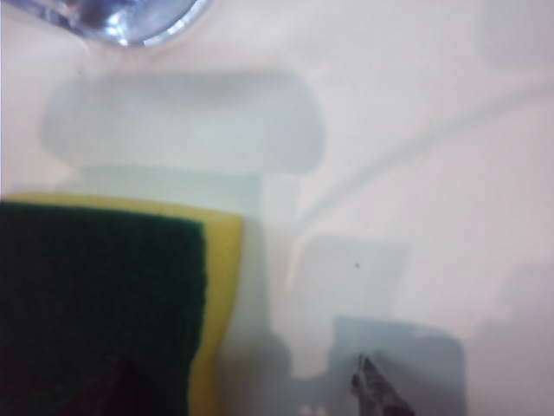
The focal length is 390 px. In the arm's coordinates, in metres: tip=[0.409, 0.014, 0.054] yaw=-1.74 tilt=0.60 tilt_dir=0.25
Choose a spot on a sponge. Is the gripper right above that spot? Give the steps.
Sponge: at (124, 282)
Spot straight below the gripper: (269, 335)
Gap right in the image ~ -0.027 m
Gap up in the image ~ 0.019 m
Image right, in the arm's axes = (cos(yaw), sin(yaw)) = (cos(-1.74), sin(-1.74)) = (-0.168, -0.986)
Image up, in the arm's axes = (-sin(yaw), cos(yaw)) = (0.986, -0.168)
Move = gap right * image right + gap up * image up = -0.027 * (-0.168, -0.986) + 0.019 * (0.986, -0.168) = (0.023, 0.023) m
New position = tip + move = (0.409, 0.014) + (0.023, 0.023) = (0.432, 0.037) m
Distance to move = sqrt(0.023**2 + 0.023**2) = 0.033 m
Lined up (within 0.02 m)? 0.033 >= 0.02, so no
